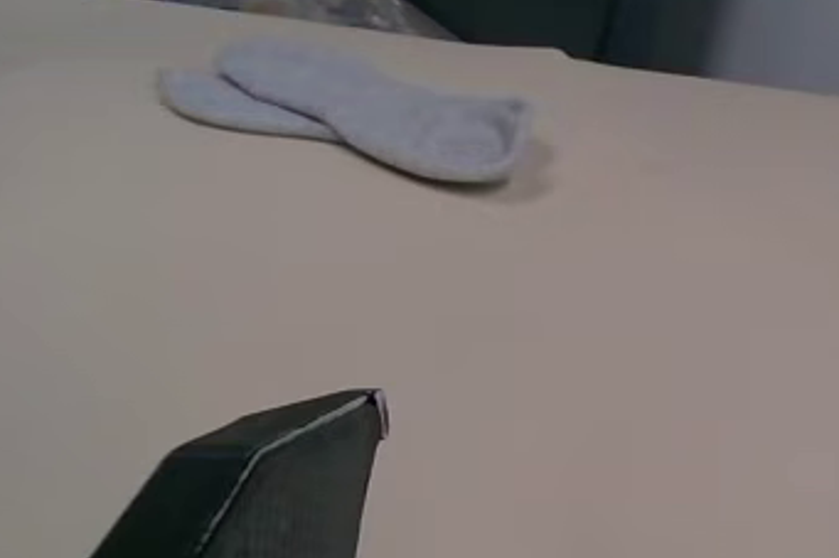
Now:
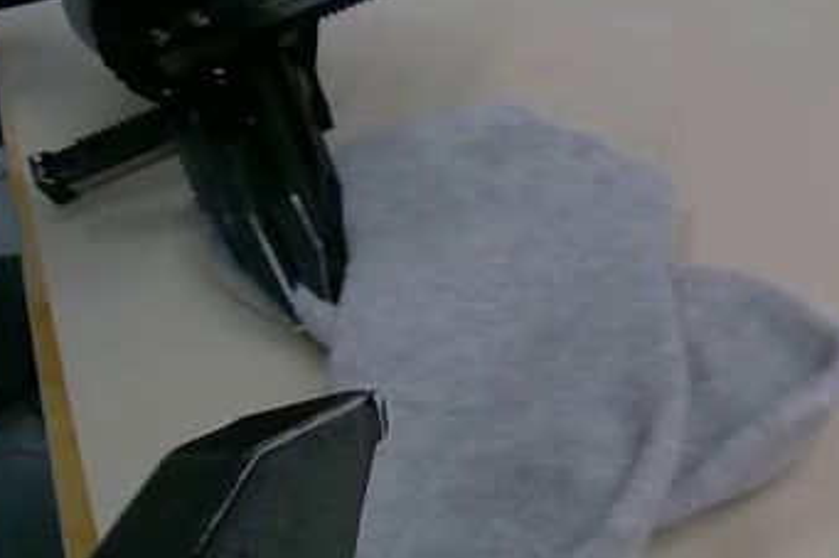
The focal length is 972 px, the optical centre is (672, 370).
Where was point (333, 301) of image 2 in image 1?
hidden
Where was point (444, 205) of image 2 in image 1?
hidden
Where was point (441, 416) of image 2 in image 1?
out of view
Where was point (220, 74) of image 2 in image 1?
moved
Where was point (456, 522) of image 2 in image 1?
out of view
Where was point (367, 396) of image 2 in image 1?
on the gripper
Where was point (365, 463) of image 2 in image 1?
on the gripper
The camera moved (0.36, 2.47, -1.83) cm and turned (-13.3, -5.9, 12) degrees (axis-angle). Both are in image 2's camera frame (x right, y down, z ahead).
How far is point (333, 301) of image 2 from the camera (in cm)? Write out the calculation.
In image 1: hidden, so can't triangulate
Depth ≈ 24.3 cm
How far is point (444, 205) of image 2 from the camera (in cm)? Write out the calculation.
In image 1: hidden, so can't triangulate
Depth ≈ 27.1 cm
